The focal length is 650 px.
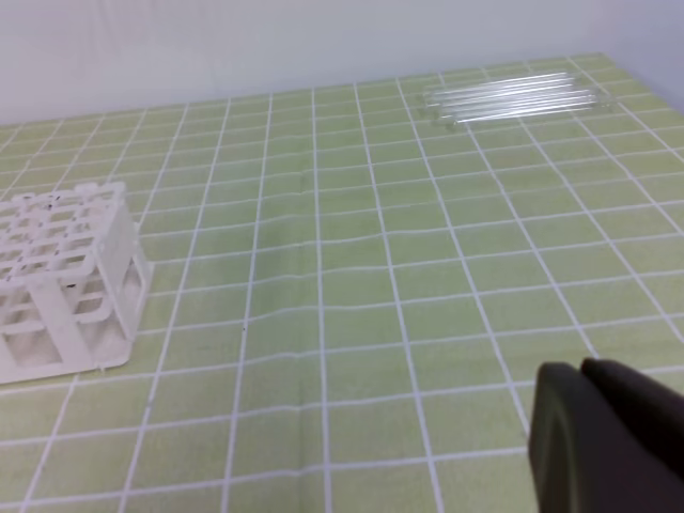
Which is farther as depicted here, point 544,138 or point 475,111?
point 475,111

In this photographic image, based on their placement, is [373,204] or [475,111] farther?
[475,111]

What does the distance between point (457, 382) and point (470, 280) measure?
3.56 inches

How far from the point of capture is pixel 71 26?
26.85 inches

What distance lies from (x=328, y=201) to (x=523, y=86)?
28.6cm

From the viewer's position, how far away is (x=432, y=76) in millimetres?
725

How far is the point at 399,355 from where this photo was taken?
36.0 centimetres

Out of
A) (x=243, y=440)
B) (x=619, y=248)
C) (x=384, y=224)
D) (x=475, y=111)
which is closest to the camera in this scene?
(x=243, y=440)

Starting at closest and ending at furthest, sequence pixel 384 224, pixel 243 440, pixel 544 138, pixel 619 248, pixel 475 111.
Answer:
pixel 243 440 → pixel 619 248 → pixel 384 224 → pixel 544 138 → pixel 475 111

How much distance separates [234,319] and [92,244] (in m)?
0.09

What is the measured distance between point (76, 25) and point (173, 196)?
0.877 ft

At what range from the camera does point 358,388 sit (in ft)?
1.12

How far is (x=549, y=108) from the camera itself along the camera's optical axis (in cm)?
61.6

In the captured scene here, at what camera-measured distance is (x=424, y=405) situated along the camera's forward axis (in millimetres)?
327

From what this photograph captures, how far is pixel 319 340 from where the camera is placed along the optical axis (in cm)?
37.7

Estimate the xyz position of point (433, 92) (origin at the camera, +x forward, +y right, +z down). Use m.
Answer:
(0.684, 0.108, -0.191)

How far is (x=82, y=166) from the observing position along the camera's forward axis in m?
0.62

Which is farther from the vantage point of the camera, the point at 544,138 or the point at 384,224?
the point at 544,138

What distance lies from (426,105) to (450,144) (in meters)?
0.10

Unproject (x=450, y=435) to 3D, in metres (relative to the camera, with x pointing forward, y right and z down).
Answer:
(0.311, 0.057, 0.076)

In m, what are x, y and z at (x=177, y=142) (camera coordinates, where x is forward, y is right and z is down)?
(0.646, -0.151, -0.131)

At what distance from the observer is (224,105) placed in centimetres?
71.9

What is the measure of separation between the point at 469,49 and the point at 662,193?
0.33 metres
